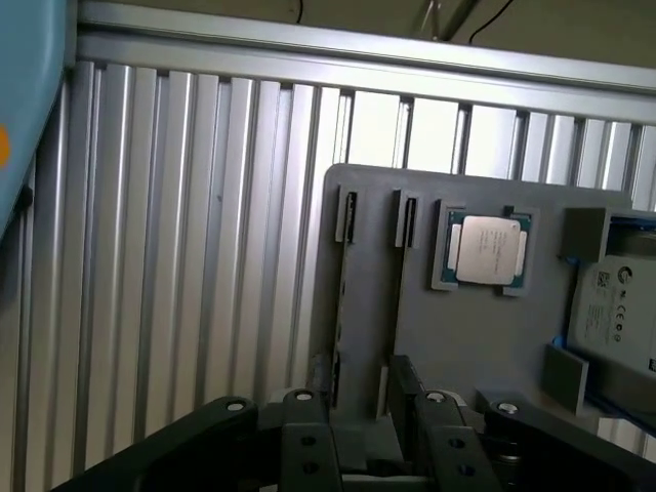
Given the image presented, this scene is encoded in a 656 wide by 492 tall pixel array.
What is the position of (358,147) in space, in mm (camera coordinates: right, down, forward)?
(21, -69, 268)

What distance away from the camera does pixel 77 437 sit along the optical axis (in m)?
0.28

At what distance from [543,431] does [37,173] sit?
1.011 ft

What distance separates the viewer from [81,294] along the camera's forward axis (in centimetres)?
26.9

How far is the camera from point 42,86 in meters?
0.22

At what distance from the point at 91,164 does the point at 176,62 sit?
3.44 inches

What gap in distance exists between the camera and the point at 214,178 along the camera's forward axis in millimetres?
270

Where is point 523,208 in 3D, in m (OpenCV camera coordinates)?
(0.125, -0.027, 0.256)

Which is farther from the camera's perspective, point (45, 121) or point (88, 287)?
point (88, 287)

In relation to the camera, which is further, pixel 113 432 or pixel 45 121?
pixel 113 432

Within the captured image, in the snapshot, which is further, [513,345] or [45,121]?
[513,345]

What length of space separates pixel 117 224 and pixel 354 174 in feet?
0.53

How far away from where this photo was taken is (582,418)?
0.922 ft

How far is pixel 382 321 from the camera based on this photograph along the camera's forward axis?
270mm

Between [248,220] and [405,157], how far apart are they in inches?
4.47

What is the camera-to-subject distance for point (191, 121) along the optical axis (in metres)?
0.27

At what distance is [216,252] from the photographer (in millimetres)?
272

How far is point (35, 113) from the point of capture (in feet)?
0.72

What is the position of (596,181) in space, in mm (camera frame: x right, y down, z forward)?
(185, -48, 275)

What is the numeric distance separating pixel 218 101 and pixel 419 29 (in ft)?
3.25

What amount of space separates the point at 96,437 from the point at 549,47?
1.33 m
